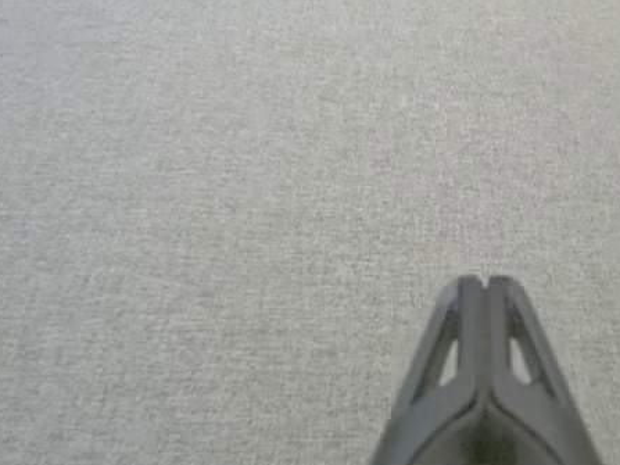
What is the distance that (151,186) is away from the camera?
0.845ft

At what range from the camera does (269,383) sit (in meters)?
0.198

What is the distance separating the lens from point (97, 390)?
20.1 cm

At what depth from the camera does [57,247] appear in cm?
23.8

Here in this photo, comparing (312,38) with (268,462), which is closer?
(268,462)

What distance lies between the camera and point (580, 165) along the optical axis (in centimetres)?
25.5

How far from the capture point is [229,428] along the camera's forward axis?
0.190 metres

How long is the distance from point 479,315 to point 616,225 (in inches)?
6.54

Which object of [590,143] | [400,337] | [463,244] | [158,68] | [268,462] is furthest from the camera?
[158,68]

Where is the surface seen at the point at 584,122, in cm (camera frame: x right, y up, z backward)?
(11.7, 4.8, -27.6)

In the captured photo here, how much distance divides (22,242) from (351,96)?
13.4 cm

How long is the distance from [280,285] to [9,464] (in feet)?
0.274

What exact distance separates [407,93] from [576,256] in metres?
0.112

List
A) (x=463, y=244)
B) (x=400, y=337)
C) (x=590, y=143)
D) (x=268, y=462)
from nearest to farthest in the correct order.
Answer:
1. (x=268, y=462)
2. (x=400, y=337)
3. (x=463, y=244)
4. (x=590, y=143)

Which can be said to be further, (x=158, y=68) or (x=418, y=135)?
(x=158, y=68)

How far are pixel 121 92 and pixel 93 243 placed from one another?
3.55 inches

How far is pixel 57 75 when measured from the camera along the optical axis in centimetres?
31.8

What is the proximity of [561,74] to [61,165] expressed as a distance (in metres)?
0.213

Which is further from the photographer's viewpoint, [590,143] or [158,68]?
[158,68]

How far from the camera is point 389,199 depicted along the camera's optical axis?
0.246 meters

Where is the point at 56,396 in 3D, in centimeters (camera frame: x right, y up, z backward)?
(-6.6, -4.4, -20.1)

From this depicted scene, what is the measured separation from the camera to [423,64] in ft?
1.031

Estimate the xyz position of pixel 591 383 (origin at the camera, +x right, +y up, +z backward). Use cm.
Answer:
(8.2, -4.5, -18.9)
